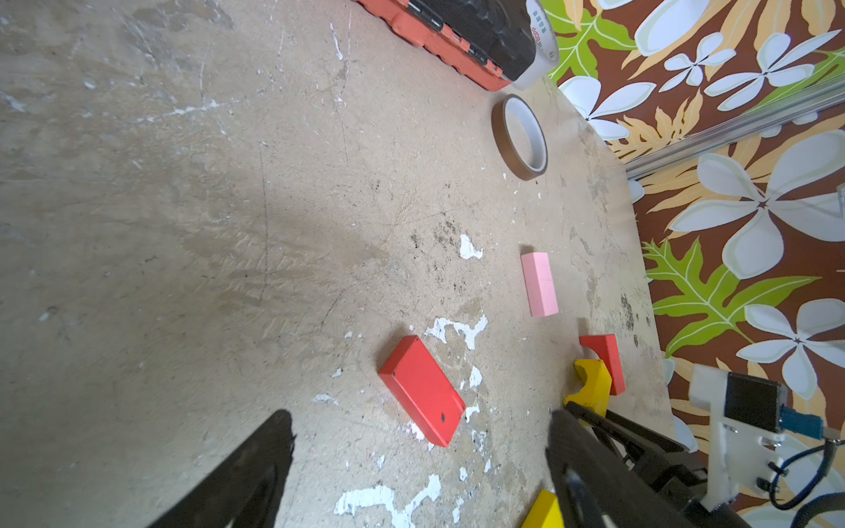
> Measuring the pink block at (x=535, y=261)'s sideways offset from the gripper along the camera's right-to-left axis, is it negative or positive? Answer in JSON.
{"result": "negative"}
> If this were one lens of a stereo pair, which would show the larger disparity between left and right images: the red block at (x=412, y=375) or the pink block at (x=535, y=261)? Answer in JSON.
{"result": "the red block"}
